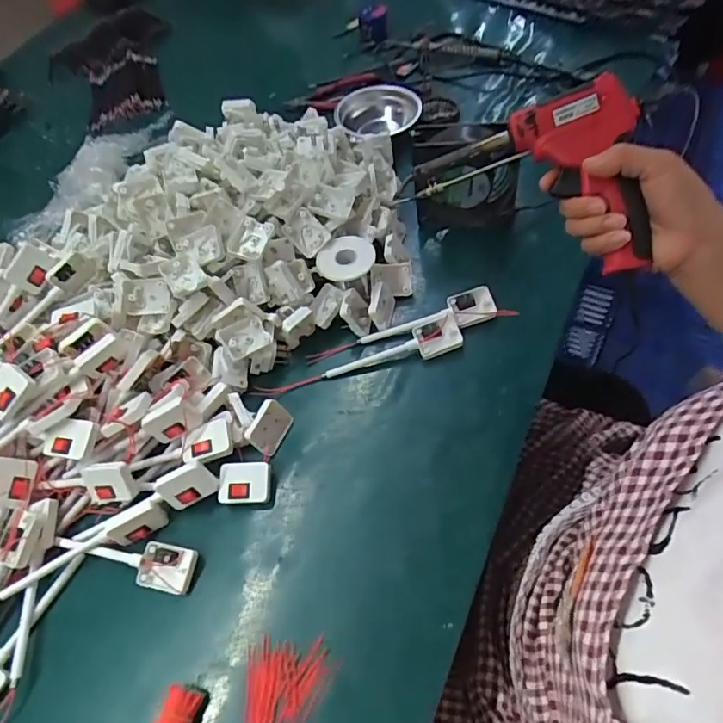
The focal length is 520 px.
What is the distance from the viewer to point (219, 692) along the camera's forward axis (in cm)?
41.6

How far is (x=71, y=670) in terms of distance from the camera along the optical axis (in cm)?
44.7

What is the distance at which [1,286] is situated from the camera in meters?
0.565

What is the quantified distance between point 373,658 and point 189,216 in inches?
18.37

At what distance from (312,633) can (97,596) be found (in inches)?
8.01

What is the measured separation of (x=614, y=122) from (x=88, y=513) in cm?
57.5

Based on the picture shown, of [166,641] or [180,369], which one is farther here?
[180,369]

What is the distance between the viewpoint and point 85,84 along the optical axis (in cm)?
95.9

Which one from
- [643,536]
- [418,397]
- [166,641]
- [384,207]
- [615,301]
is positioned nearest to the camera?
[643,536]

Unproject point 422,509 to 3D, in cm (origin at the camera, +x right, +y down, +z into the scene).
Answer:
(5.5, 13.4, 47.0)

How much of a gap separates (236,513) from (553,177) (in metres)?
0.408

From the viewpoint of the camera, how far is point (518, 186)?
616mm

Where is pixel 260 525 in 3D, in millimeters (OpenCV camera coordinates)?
(-95, 153, 487)

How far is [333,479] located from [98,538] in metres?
0.222

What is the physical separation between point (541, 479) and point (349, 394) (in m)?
0.246

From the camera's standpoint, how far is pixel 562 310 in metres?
0.546

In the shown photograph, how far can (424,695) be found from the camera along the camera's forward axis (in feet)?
1.294

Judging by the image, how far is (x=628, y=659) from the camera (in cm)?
22.5

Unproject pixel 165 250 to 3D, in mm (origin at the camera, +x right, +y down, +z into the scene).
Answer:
(-231, -131, 614)

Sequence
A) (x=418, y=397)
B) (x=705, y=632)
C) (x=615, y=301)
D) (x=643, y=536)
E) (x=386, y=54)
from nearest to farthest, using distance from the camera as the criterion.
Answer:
(x=705, y=632)
(x=643, y=536)
(x=418, y=397)
(x=386, y=54)
(x=615, y=301)

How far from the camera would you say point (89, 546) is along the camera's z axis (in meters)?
0.482

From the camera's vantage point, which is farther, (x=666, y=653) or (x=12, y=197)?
(x=12, y=197)

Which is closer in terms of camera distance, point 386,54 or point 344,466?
point 344,466
